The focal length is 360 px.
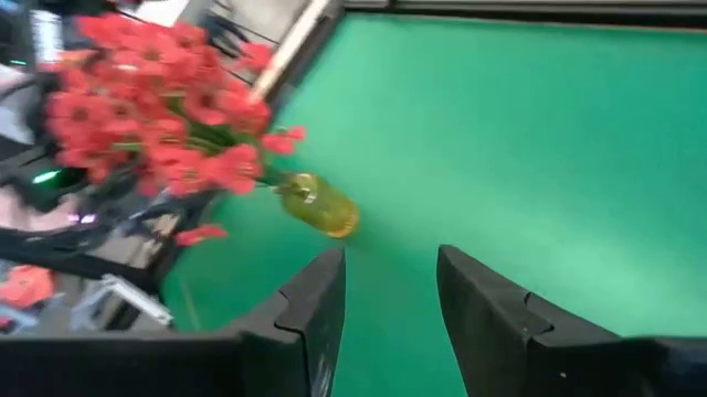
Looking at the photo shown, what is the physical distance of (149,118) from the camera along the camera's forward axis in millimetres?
254

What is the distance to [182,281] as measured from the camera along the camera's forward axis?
726 mm

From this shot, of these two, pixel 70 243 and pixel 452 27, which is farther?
pixel 70 243

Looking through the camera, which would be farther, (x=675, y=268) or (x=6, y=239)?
(x=6, y=239)

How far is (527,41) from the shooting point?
0.470 metres

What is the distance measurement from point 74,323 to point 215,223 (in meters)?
2.961

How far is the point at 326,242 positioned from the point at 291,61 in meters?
0.494

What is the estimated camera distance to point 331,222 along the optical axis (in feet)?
1.597

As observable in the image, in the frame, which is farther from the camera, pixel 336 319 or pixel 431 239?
pixel 431 239

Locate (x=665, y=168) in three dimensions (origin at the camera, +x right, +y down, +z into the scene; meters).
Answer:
(0.279, -0.031, 0.321)

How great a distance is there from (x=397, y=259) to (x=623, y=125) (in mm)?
281

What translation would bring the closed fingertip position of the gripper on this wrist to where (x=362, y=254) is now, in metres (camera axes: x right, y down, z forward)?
(-0.005, 0.053, 0.376)

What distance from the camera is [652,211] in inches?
12.35

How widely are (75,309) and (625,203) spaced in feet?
11.882

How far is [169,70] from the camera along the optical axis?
23.9cm

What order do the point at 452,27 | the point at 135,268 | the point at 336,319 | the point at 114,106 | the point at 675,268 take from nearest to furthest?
the point at 336,319 → the point at 114,106 → the point at 675,268 → the point at 452,27 → the point at 135,268

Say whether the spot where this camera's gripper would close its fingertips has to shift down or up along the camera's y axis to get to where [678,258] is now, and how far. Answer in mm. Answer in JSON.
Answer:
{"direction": "down", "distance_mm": 28}

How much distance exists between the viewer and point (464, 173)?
1.455 feet

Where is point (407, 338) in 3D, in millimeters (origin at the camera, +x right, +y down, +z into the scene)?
(54, 153, 399)

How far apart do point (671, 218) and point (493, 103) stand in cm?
23.2

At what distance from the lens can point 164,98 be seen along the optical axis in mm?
251

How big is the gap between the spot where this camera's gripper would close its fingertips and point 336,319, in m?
0.029

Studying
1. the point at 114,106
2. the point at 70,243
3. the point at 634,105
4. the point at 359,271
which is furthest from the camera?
the point at 70,243

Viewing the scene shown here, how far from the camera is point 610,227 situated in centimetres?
32.8

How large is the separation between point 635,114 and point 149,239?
3.108ft

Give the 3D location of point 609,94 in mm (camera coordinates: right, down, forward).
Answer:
(268, -115, 379)

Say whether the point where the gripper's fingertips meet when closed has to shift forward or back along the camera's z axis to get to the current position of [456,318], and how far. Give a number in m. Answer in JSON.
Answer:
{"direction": "back", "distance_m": 0.021}
